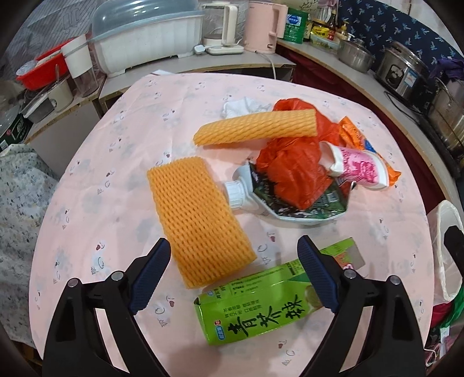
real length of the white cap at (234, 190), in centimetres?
about 2.6 centimetres
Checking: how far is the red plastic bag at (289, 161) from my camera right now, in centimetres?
about 14.1 centimetres
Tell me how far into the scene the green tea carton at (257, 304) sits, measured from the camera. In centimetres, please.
about 12.0 centimetres
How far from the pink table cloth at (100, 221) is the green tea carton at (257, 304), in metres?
about 0.189 metres
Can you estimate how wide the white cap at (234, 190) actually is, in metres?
about 0.017 metres
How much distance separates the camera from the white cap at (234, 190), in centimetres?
about 15.9 centimetres
